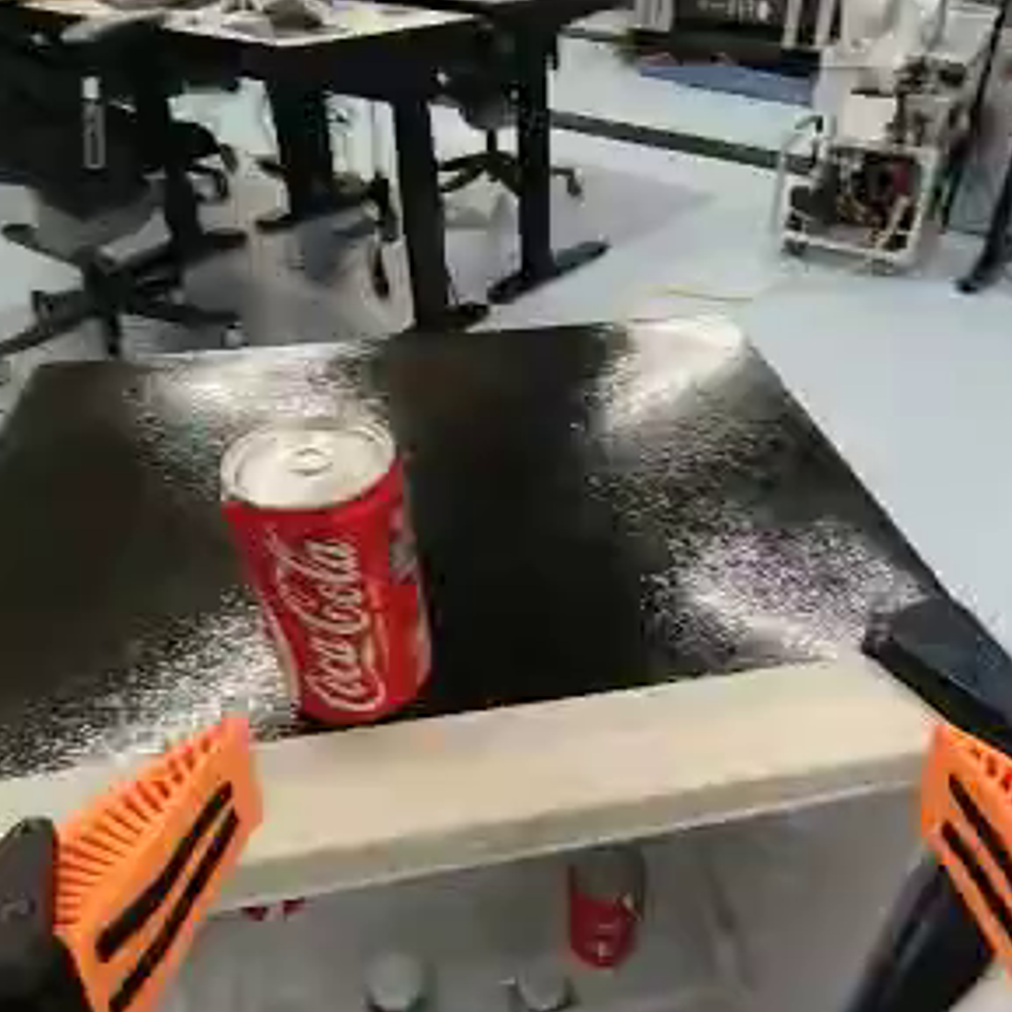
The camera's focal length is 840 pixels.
| true width of the red can (cm) | 5.3 |
| the red can major axis length (cm) | 11.0 |
